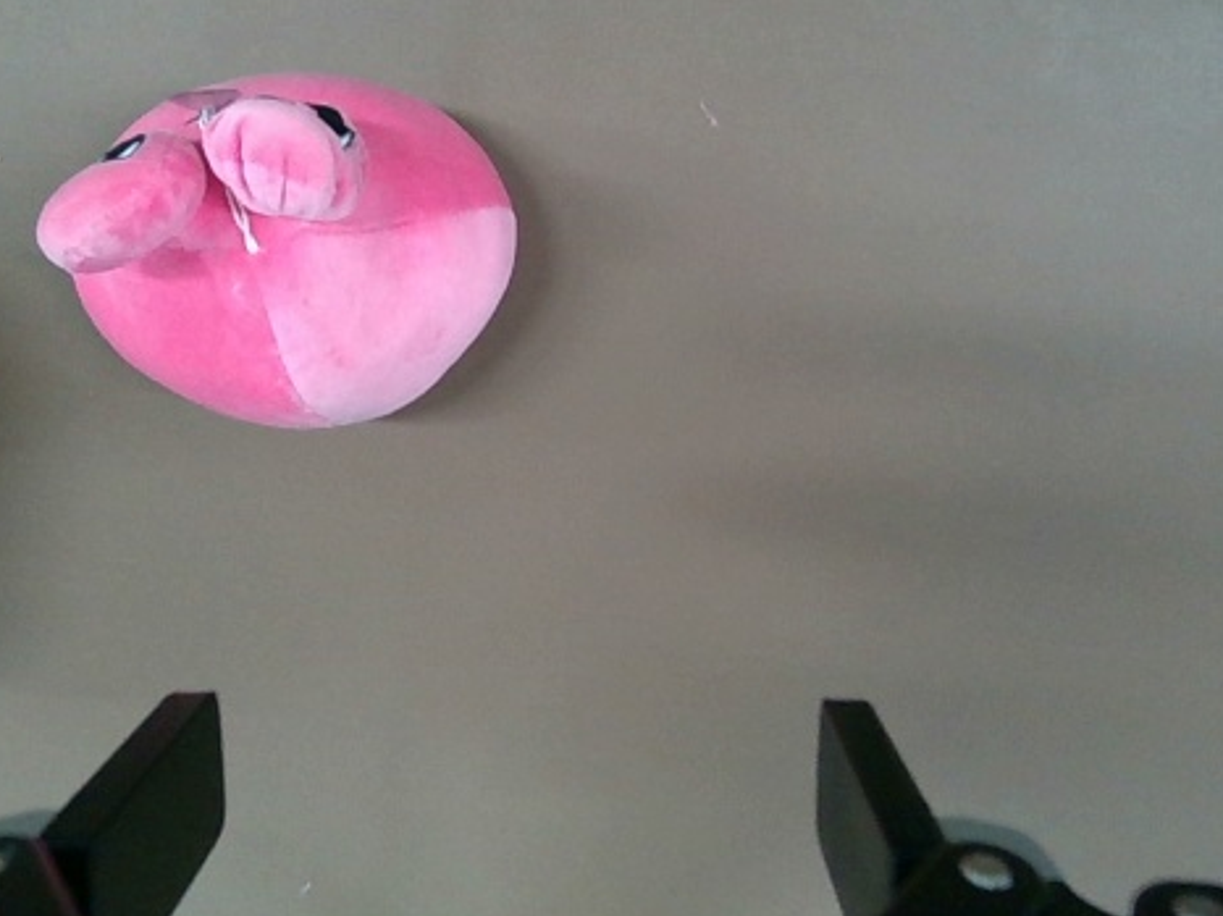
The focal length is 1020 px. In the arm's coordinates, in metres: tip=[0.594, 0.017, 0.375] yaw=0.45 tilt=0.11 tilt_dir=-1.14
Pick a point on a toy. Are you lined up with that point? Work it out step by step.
Toy: at (287, 245)
Spot straight below the gripper: (572, 311)
Error right in the picture ≈ -0.103 m
Error up in the picture ≈ 0.052 m
Picture right, in the arm's axes = (cos(yaw), sin(yaw)) = (cos(0.45), sin(0.45)) = (0.900, 0.435)
Picture up, in the arm's axes = (-sin(yaw), cos(yaw)) = (-0.435, 0.900)
Move = error right · picture right + error up · picture up = -0.103 · (0.900, 0.435) + 0.052 · (-0.435, 0.900) = (-0.115, 0.002) m
New position = tip + move = (0.594, 0.017) + (-0.115, 0.002) = (0.479, 0.019) m
Distance to move = √((-0.115)² + 0.002²) = 0.115 m
Lined up (within 0.02 m)? 0.115 ≥ 0.02, so no
